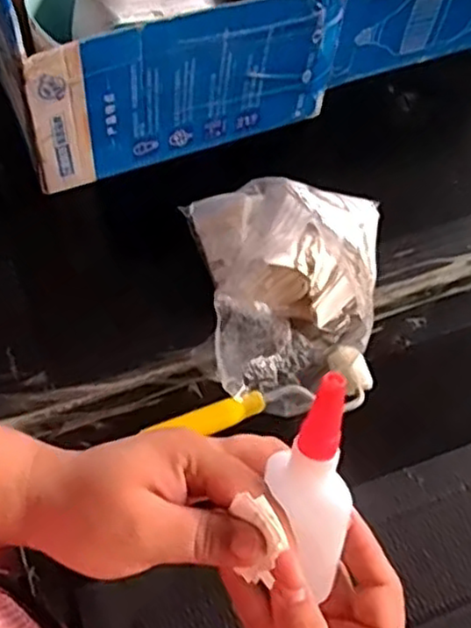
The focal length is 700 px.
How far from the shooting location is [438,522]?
1.665 feet

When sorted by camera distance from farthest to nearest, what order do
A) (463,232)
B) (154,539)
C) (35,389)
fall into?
(463,232) → (35,389) → (154,539)

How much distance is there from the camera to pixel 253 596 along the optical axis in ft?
1.243

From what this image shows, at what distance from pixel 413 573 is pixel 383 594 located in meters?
0.141

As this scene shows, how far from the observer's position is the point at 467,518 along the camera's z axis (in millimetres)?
509

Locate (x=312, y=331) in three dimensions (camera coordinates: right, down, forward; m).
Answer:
(0.061, 0.014, 0.563)

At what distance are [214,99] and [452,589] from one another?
0.415m

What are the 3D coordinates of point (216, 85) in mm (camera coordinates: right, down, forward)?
(-16, -192, 575)

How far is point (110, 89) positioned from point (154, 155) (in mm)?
95

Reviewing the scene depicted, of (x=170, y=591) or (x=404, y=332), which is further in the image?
(x=404, y=332)

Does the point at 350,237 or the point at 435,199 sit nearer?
the point at 350,237

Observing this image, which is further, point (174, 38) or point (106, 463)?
point (174, 38)

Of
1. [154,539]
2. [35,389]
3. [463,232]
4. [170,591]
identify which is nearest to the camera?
[154,539]

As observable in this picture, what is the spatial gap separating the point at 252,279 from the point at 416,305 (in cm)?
14.3

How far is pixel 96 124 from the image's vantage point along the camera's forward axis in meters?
0.557

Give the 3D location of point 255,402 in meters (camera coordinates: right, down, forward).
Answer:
(0.014, 0.064, 0.521)

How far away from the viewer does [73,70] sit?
0.494 metres

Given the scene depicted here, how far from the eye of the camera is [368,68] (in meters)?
0.682

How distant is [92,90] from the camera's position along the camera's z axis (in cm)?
52.3

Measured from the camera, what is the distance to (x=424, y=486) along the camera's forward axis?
0.519 meters

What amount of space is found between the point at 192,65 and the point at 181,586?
0.383 meters

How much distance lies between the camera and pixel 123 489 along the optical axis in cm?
32.0

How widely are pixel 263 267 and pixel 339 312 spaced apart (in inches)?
2.91
